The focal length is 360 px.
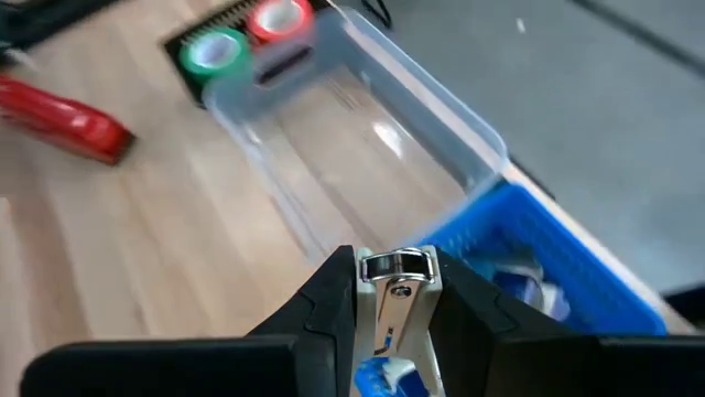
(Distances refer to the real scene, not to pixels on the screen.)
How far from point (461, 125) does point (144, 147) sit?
316mm

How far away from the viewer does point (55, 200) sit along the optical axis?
35.3 cm

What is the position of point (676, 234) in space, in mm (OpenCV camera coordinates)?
(960, 108, 1062)

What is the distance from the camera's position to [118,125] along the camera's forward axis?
35.0cm

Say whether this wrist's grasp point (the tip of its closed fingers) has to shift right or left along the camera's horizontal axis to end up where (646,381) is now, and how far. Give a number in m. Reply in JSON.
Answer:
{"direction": "right", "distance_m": 0.019}

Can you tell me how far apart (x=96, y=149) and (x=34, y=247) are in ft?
0.355

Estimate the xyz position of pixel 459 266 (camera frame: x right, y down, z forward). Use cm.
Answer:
(2.5, 1.7, 8.9)

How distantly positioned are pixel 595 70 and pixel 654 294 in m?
1.450

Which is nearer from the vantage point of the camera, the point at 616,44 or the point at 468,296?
the point at 468,296

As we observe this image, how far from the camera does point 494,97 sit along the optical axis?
1381mm

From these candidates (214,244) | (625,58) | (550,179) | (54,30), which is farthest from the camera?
(625,58)

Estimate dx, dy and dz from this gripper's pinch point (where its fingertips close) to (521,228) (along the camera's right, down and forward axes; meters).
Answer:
(0.100, 0.002, 0.132)

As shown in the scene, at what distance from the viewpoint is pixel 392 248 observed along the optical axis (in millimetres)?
283

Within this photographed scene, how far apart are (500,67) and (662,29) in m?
0.658

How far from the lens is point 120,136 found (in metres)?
0.351

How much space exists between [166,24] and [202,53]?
0.557 ft

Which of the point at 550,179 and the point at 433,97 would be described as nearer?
the point at 433,97

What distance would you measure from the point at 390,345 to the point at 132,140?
37.8cm

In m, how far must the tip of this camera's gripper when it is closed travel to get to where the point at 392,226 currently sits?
0.182

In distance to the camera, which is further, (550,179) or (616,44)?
(616,44)

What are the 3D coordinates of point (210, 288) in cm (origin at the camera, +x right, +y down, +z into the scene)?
(-12.2, 7.4, 29.0)

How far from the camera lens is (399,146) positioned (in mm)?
321

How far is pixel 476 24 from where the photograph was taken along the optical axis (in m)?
1.568

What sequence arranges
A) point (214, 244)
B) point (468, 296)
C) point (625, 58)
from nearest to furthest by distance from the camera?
point (468, 296)
point (214, 244)
point (625, 58)

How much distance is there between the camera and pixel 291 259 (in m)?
0.291

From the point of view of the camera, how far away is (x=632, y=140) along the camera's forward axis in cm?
121.5

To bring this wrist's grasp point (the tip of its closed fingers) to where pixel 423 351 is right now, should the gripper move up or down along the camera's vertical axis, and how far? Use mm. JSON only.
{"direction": "down", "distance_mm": 25}
